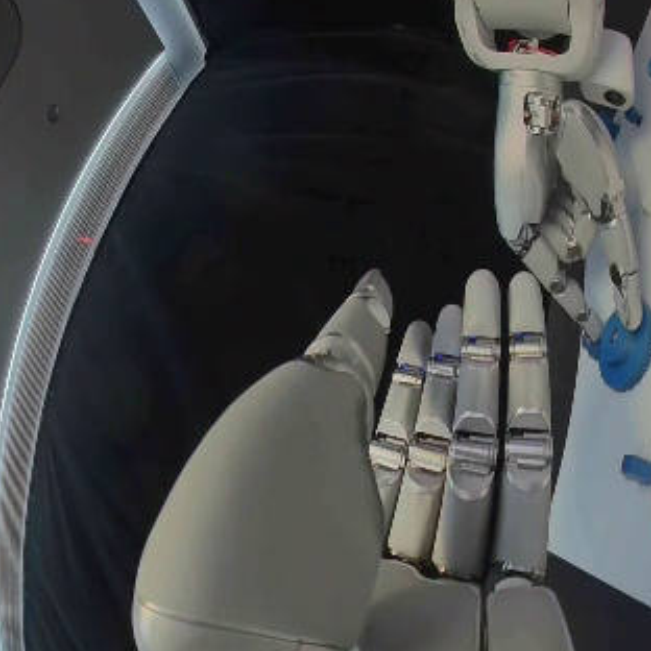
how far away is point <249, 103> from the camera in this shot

about 93.8 centimetres

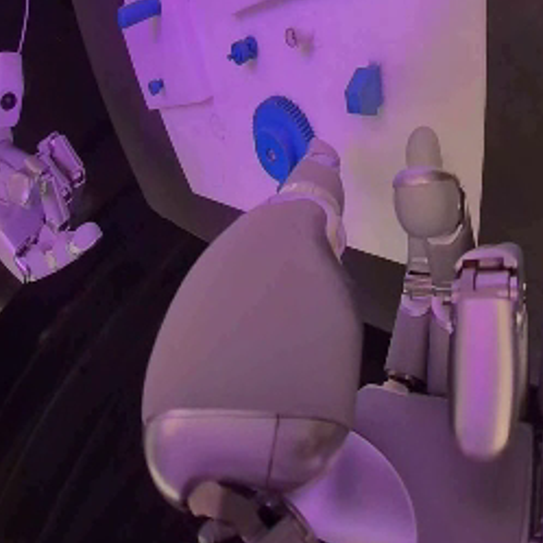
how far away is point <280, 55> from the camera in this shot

about 18.4 centimetres

